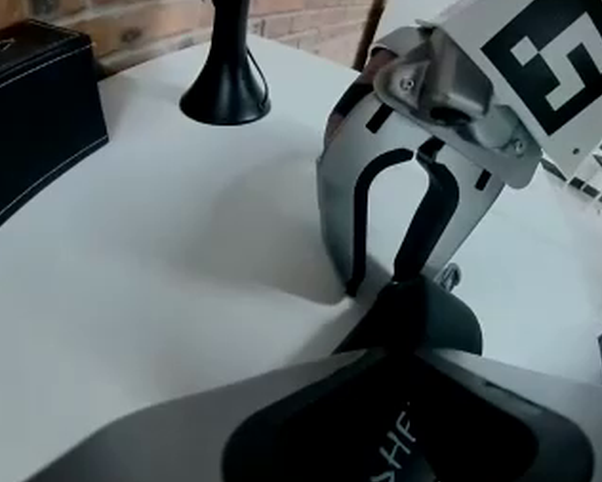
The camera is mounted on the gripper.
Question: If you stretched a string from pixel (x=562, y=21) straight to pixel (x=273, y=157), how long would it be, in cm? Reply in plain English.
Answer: Roughly 23.5 cm.

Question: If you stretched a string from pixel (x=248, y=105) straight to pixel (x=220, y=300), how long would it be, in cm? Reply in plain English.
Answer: Roughly 19.9 cm.

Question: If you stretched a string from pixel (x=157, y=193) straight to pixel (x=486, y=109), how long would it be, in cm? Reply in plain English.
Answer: Roughly 22.3 cm.

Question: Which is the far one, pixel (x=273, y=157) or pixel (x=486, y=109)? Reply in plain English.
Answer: I think pixel (x=273, y=157).

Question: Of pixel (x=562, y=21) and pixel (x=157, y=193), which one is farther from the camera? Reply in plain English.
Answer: Pixel (x=157, y=193) is farther.

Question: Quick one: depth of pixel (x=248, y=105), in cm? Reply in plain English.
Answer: About 28.2 cm from the camera.

